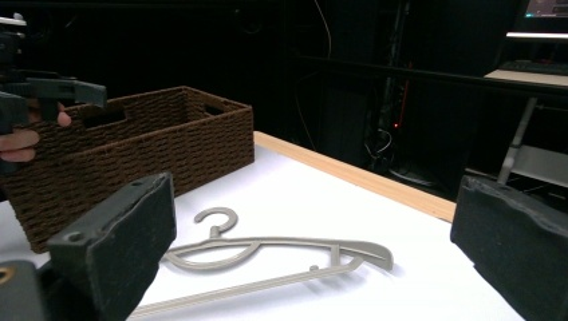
What's the depth of the surface at (161, 288) in this frame? Use a full sentence.
The scene depth at the surface at (161, 288) is 13.3 in.
Between the surface at (488, 59) and the surface at (161, 288), how far is it? Use a full sentence.
Going straight from the surface at (161, 288) to the surface at (488, 59) covers 63.7 in.
How far does the camera sit from the surface at (260, 161)? Use a full sentence.
The range from the camera to the surface at (260, 161) is 24.7 in.
Let me know the depth of the surface at (481, 115). Use a full sentence.
The surface at (481, 115) is at a depth of 53.4 in.
distance camera the surface at (488, 59)
Use a full sentence.
By my estimate, the surface at (488, 59) is 53.1 in from the camera.
